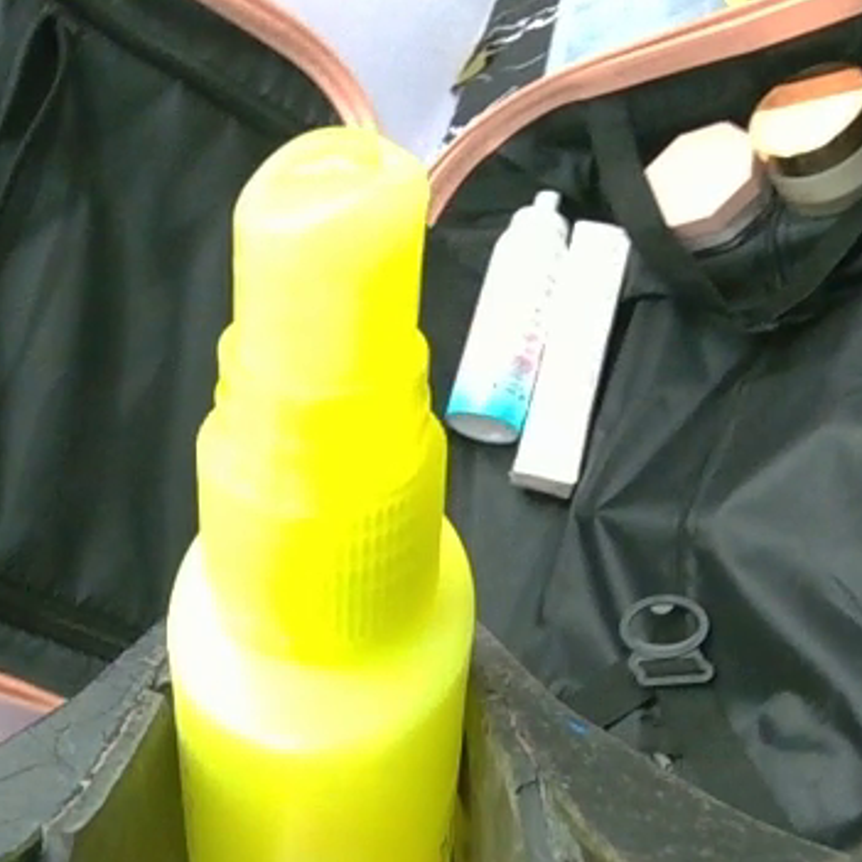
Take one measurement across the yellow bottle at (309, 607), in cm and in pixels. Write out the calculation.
Physical size ≈ 3.1 cm
Opposite edges: (170, 607), (472, 607)
Size in the image = 472 − 170 = 302 px
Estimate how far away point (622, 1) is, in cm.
75.9
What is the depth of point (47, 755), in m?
0.092
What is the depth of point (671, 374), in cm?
56.7
